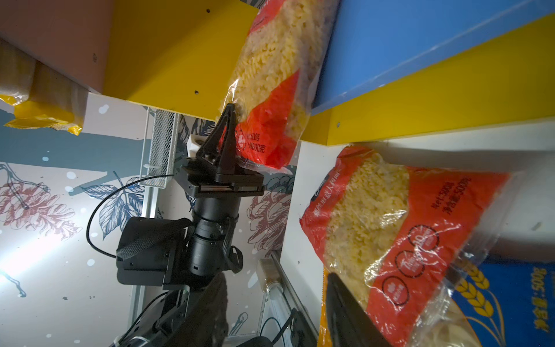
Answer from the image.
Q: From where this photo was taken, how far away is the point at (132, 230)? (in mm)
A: roughly 219 mm
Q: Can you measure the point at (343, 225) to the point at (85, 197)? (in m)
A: roughly 0.593 m
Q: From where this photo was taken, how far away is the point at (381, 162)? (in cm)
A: roughly 24.5 cm
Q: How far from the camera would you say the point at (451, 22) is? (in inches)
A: roughly 3.5 in
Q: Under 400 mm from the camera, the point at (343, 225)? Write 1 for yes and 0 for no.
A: 1
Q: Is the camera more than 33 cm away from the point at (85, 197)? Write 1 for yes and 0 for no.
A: 1
